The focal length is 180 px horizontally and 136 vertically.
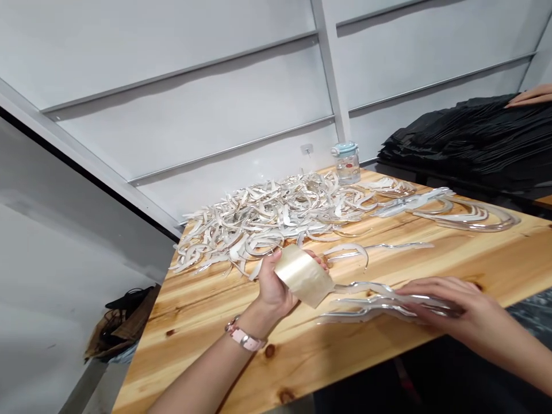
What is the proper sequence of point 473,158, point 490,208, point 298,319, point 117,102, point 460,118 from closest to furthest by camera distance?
point 298,319 → point 490,208 → point 473,158 → point 460,118 → point 117,102

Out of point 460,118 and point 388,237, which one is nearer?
point 388,237

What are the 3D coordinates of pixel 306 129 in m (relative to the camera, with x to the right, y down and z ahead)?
(0.127, -0.425, 0.734)

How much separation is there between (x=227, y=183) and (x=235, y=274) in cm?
54.7

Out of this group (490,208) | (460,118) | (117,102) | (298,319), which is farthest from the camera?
(117,102)

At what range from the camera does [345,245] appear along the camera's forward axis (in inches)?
14.87

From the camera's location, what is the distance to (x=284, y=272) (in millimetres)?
264

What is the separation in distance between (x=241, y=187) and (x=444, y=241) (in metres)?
0.73

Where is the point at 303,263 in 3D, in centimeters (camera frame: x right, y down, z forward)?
(4.3, 11.2, 27.0)

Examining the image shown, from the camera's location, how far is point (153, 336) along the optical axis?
347mm

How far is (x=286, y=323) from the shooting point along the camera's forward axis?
289mm

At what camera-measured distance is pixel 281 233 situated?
469 mm

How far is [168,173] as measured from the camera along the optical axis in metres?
0.75

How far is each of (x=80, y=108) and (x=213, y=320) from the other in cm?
84.8

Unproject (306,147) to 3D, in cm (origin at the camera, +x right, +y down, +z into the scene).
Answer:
(13.7, -35.1, 78.6)

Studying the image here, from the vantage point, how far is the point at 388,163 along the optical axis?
30.40 inches

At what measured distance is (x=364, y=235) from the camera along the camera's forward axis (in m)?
0.40

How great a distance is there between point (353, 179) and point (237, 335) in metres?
0.65

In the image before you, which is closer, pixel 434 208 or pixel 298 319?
pixel 298 319

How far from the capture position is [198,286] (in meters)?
0.42

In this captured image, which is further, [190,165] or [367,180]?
[190,165]

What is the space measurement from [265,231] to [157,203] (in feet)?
1.92

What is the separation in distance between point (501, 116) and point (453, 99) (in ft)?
1.73
